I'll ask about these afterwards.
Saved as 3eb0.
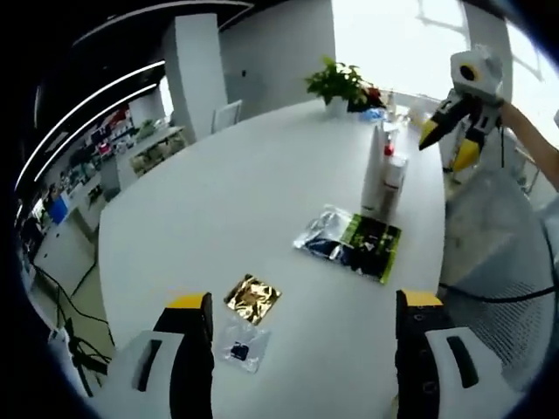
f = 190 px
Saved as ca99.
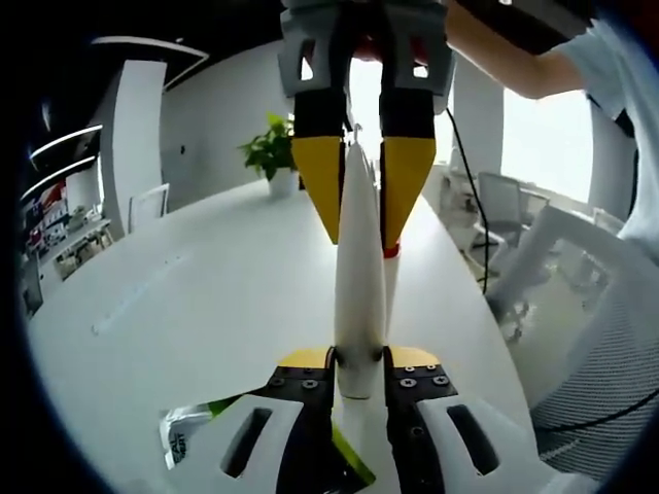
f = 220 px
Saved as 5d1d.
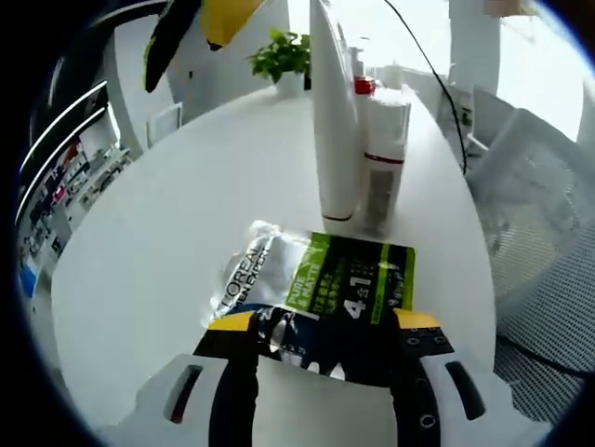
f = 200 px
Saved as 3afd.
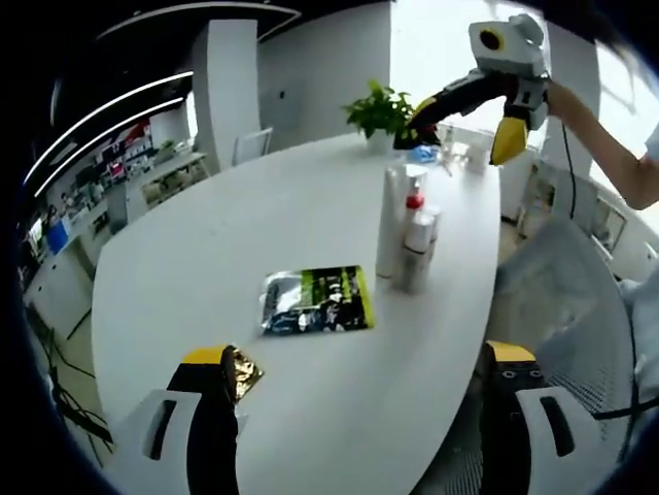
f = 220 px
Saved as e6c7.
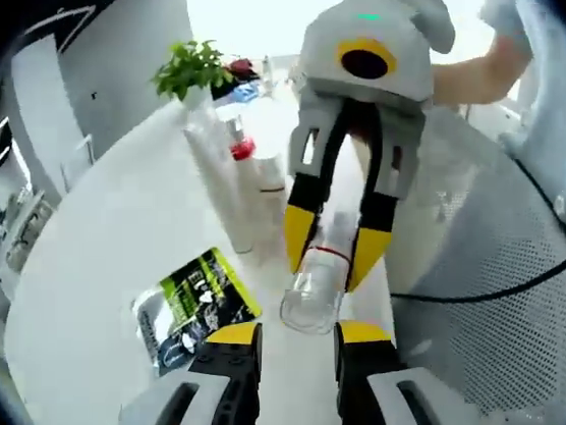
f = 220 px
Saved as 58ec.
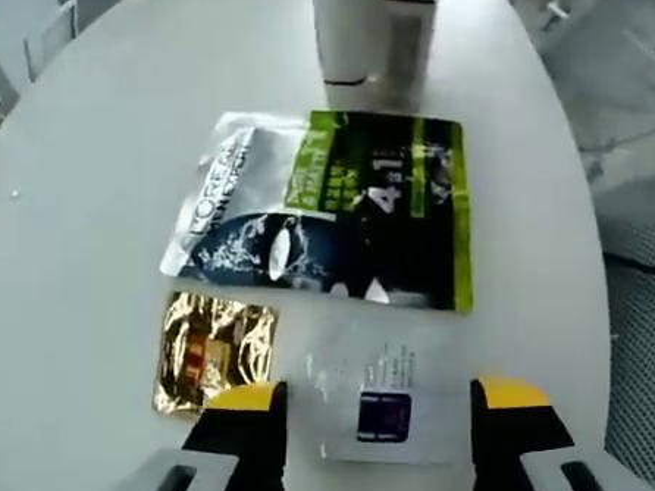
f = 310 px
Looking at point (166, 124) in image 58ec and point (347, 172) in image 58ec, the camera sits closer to point (347, 172) in image 58ec.
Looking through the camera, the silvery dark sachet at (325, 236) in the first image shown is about 31 cm away.
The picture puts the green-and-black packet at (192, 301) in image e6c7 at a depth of 23 cm.
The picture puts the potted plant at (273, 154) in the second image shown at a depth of 78 cm.
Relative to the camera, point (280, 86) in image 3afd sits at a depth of 227 cm.
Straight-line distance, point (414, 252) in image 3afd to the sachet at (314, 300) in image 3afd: 15 cm.
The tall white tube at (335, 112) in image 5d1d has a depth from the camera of 9 cm.
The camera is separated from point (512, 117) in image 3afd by 11 cm.
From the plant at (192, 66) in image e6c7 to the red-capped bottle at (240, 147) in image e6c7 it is 83 cm.
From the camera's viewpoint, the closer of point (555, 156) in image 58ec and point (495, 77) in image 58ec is point (555, 156) in image 58ec.
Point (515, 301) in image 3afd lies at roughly 27 cm from the camera.
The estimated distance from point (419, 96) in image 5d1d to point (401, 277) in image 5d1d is 209 cm.
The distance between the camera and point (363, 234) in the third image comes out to 17 cm.
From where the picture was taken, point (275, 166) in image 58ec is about 17 cm away.
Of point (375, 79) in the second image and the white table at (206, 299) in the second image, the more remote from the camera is point (375, 79) in the second image.
